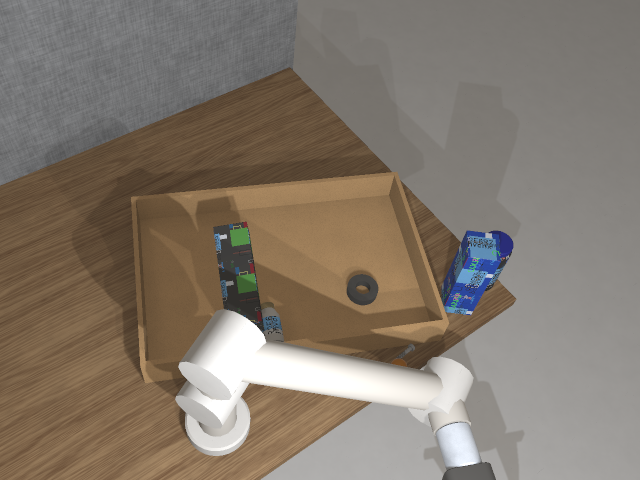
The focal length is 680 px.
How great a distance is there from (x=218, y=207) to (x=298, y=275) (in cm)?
24.6

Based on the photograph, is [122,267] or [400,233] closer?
[122,267]

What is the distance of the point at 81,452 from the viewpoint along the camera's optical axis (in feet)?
3.992

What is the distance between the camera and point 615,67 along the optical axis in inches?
117.14

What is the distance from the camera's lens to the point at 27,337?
4.378 feet

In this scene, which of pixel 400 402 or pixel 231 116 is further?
pixel 231 116

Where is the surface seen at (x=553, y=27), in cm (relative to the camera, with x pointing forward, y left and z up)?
(310.2, -106.6, 97.0)

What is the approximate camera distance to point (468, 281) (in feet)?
4.432

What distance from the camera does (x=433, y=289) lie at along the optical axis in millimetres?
1396

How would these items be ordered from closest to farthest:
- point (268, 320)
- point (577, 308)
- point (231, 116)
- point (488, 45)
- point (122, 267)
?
point (268, 320) → point (122, 267) → point (231, 116) → point (577, 308) → point (488, 45)

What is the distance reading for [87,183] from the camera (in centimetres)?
156.7

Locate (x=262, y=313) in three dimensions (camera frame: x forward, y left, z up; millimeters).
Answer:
(1365, 116, -148)

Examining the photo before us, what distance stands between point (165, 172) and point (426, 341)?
0.721 metres

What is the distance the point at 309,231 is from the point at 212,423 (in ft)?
1.833

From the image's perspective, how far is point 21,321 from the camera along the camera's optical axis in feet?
4.439

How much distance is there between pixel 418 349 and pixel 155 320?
0.540 m

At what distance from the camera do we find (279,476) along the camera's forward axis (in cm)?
183.0
